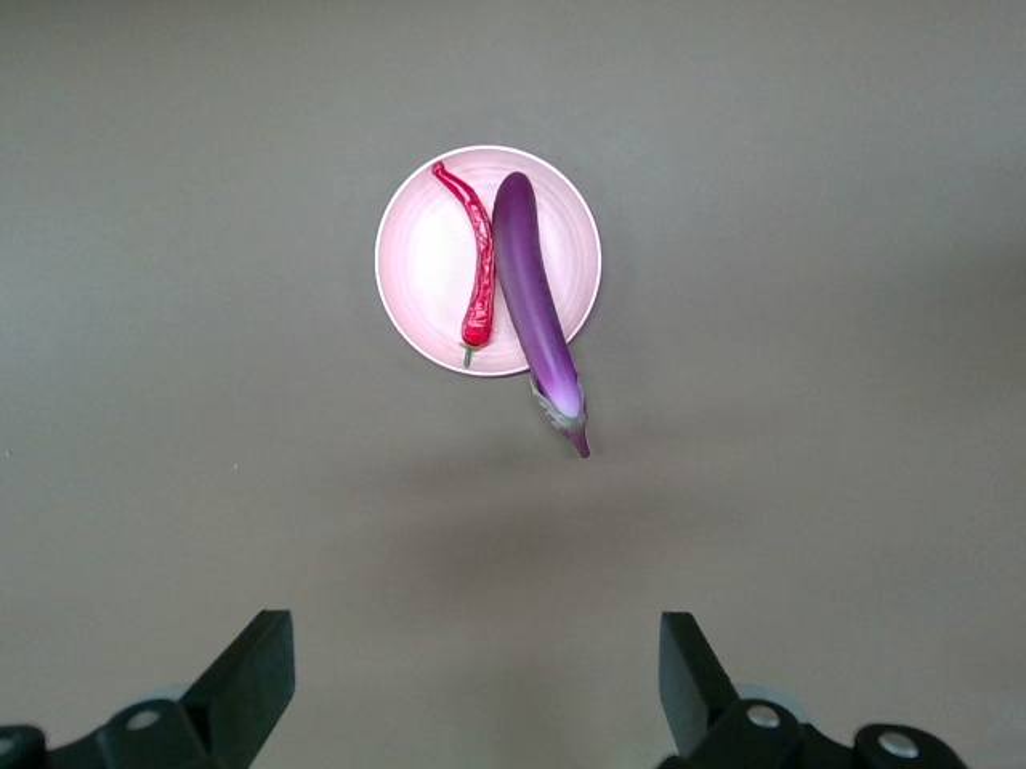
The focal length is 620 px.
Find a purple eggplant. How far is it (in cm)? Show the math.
Position in the image: (515, 212)
Edges: (503, 182), (565, 434)
Size in the image = √((565 - 503)² + (434 - 182)²) = 260 px
Actual size ≈ 21.9 cm
Depth = focal length · actual size / size in the image = 620 · 21.9 / 260 = 52.2 cm
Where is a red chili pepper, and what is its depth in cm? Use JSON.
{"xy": [483, 297], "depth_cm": 55.0}
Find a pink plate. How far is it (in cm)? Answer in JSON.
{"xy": [425, 252], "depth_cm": 55.4}
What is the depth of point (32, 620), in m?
0.620
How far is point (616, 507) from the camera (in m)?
0.593
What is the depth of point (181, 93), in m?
0.546
